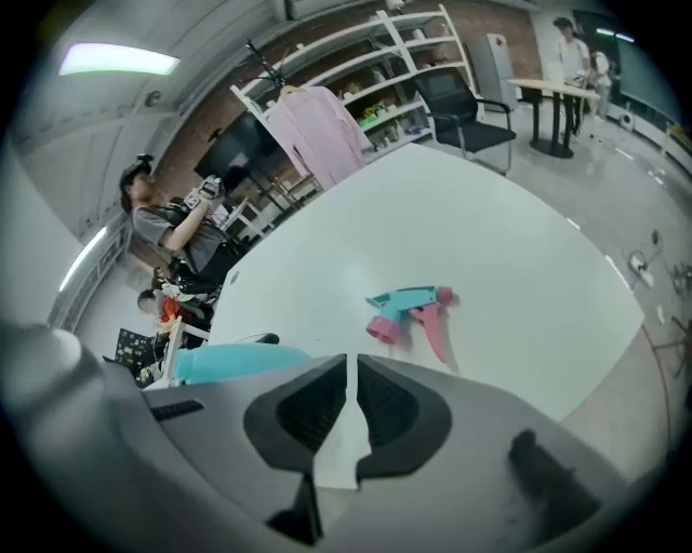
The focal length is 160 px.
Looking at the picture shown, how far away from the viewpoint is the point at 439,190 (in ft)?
0.718

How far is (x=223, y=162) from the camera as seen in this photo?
1.765 metres

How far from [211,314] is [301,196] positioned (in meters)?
2.155

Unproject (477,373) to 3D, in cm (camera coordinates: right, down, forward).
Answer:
(10.3, 7.9, 10.2)

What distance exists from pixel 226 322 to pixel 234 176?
2771 mm

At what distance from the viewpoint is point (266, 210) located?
259.2 cm

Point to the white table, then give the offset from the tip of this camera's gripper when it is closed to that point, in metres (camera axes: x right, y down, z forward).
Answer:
[464,215], offset (0.155, -0.133, 0.073)

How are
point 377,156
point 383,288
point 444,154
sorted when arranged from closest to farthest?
point 383,288 → point 444,154 → point 377,156

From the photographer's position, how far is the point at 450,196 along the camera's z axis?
0.204 metres

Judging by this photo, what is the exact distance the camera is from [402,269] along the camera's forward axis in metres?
0.191

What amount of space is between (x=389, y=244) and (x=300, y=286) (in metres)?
0.163

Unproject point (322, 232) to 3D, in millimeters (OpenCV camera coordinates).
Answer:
(-57, -91, 324)

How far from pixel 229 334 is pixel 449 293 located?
0.434m

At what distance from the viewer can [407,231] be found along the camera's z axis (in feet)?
0.707

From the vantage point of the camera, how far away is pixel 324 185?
120.2 cm

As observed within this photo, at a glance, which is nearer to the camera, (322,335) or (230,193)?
(322,335)

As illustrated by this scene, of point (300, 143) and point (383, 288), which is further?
point (300, 143)

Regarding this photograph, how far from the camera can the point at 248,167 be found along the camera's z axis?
1956mm
